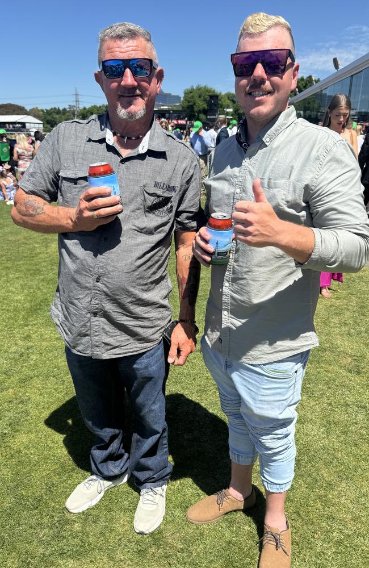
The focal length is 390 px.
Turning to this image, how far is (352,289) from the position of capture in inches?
204

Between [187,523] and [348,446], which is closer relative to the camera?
[187,523]

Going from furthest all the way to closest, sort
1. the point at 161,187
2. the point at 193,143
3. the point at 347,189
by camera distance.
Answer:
the point at 193,143 > the point at 161,187 > the point at 347,189

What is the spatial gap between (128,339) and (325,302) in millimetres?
3483

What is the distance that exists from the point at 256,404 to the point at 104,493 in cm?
127

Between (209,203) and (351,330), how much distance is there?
2.97 meters

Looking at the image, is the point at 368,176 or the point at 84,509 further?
the point at 368,176

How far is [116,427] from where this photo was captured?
2.39 meters

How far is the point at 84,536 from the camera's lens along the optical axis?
215cm

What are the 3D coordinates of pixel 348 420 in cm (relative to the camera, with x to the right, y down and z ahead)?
(124, 103, 296)

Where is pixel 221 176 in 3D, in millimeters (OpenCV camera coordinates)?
(164, -483, 1764)

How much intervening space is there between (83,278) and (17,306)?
10.9 feet

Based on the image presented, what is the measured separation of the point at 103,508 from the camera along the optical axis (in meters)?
2.32

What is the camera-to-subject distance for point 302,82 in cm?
7262

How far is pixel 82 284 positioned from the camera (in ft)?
6.24

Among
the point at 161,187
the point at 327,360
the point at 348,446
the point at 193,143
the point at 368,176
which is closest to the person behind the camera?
the point at 161,187

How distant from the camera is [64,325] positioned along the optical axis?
6.69 feet

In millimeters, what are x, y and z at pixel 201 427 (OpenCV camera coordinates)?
(126, 1080, 2945)

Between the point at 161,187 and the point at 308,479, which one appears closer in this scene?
the point at 161,187

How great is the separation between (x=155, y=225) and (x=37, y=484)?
1.81 metres

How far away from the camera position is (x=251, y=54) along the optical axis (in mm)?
1539

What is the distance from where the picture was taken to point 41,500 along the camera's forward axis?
7.73 ft

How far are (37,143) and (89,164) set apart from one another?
16.6 m
